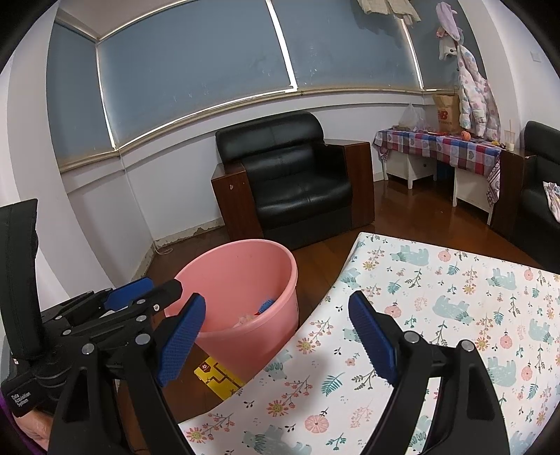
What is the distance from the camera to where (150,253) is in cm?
163.2

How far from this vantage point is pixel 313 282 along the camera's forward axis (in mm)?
1019

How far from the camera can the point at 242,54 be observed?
1.233 metres

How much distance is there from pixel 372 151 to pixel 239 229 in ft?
5.227

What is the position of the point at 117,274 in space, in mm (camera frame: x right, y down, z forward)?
(-1068, 239, 1123)

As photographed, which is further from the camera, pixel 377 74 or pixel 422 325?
pixel 377 74

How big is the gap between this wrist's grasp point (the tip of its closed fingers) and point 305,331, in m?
0.145

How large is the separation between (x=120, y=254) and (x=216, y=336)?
143.3 cm

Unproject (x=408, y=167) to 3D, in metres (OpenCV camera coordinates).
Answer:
(1.174, -0.634, 1.620)

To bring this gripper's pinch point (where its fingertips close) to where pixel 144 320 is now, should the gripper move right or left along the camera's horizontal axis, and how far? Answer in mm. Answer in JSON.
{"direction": "left", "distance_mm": 79}

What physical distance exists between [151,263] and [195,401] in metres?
1.358

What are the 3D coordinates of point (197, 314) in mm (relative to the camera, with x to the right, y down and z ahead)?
(-43, 40, 104)

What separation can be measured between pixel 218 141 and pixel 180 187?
518 millimetres

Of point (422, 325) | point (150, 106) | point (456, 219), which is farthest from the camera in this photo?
point (150, 106)

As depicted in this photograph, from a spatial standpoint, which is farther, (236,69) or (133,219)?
(133,219)

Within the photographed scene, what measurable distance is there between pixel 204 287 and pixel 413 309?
0.369 meters

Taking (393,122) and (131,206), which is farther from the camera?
(393,122)

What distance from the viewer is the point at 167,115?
1342 mm

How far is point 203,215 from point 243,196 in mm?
899

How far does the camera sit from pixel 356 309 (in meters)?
0.106

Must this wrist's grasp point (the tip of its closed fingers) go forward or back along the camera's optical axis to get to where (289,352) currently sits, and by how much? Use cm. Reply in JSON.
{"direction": "forward", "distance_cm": 9.6}

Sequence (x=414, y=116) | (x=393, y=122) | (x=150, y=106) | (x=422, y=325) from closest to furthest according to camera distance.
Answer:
(x=422, y=325) → (x=150, y=106) → (x=414, y=116) → (x=393, y=122)

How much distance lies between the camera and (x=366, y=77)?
150.5 cm

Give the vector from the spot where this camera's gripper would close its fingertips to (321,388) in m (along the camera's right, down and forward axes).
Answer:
(0.044, 0.122, 0.055)

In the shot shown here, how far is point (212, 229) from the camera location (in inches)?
73.19

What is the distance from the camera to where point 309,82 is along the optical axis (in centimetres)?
146.2

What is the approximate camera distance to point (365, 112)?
1.676 m
